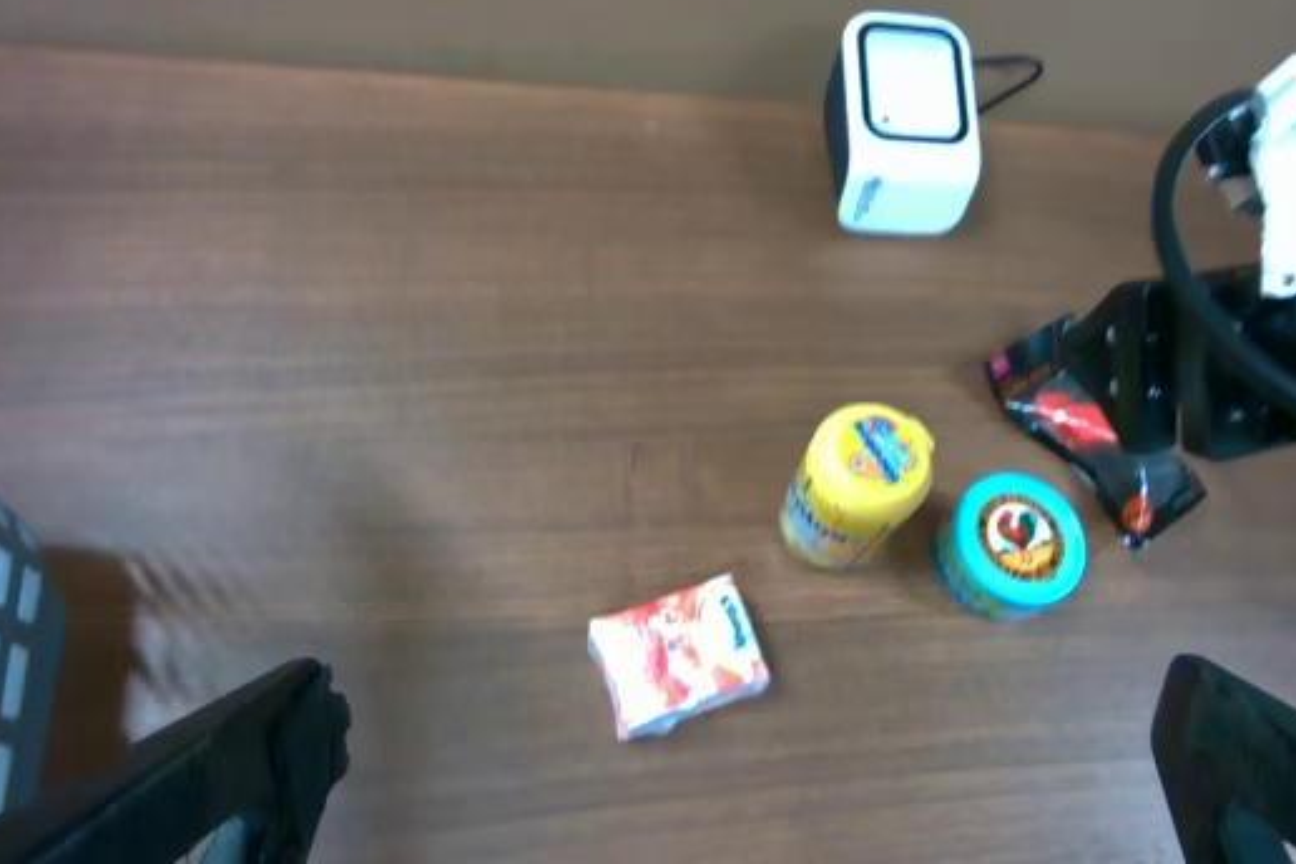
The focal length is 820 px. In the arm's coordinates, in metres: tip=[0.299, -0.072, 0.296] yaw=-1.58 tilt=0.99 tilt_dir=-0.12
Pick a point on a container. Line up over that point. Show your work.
Container: pixel (862, 478)
Where the gripper would land: (631, 835)
Gap right in the image ~ 0.086 m
Gap up in the image ~ 0.138 m
Image right, in the arm's axes = (cos(yaw), sin(yaw)) = (cos(-1.58), sin(-1.58)) = (-0.009, -1.000)
Image up, in the arm's axes = (-sin(yaw), cos(yaw)) = (1.000, -0.009)
Move = gap right * image right + gap up * image up = 0.086 * (-0.009, -1.000) + 0.138 * (1.000, -0.009) = (0.137, -0.087) m
Target = tip + move = (0.299, -0.072) + (0.137, -0.087) = (0.436, -0.159) m
Length of the move = sqrt(0.137**2 + (-0.087)**2) = 0.162 m
Lined up before moving (within 0.02 m)? 0.162 >= 0.02, so no
